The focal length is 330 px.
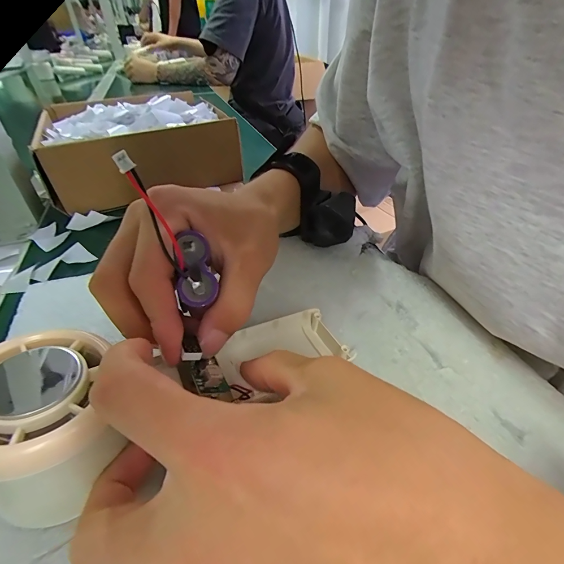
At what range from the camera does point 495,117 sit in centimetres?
16.9

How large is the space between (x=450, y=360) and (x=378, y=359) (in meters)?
0.04

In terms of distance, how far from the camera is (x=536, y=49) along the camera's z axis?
144 millimetres

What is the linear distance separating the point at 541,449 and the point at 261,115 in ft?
4.00

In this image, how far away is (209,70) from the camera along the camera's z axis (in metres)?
0.99

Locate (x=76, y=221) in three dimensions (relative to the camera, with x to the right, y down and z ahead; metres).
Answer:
(-0.207, -0.061, 0.333)

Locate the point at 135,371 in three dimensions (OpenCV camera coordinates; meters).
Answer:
(-0.044, 0.027, 0.100)

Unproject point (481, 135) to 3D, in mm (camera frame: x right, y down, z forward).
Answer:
(104, -77, 173)

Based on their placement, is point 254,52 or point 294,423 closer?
point 294,423

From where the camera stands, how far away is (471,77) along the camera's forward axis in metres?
0.17

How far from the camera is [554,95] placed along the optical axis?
0.14 metres

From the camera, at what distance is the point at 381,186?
1.109ft

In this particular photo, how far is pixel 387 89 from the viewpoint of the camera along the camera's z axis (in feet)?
0.71

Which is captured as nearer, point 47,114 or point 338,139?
point 338,139

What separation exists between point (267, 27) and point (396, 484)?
1285 mm

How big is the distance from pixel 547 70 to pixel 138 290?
20.1 cm

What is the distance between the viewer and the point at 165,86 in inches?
42.53

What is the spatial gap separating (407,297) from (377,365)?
0.197ft

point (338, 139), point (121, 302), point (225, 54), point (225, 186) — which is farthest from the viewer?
point (225, 54)

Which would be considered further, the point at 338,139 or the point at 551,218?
the point at 338,139

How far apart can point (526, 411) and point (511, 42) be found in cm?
17.7

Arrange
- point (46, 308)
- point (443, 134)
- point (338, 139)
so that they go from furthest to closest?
point (338, 139)
point (46, 308)
point (443, 134)

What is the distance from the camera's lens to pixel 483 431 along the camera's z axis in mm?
153
